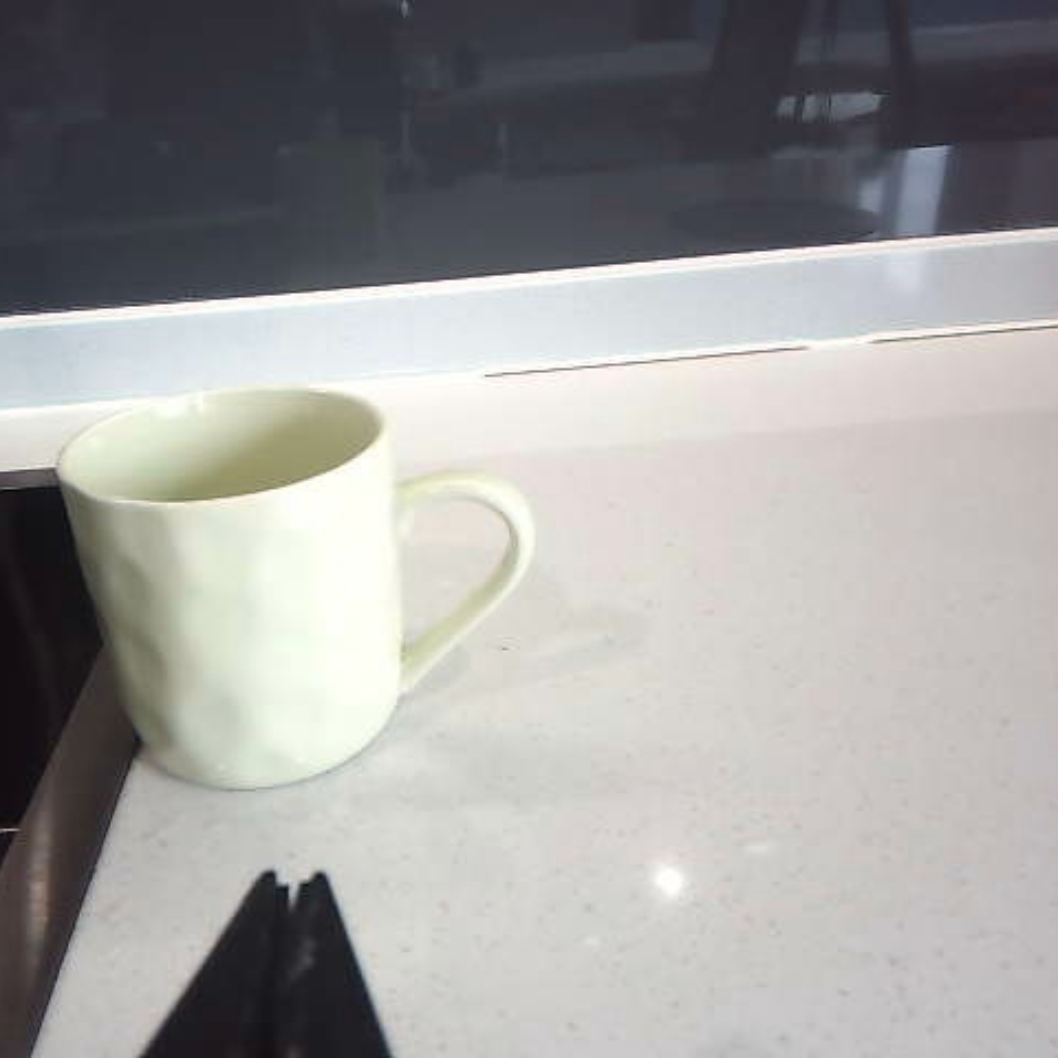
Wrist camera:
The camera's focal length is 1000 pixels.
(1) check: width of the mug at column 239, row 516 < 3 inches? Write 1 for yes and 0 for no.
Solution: 0
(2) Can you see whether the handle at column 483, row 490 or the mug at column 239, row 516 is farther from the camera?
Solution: the handle
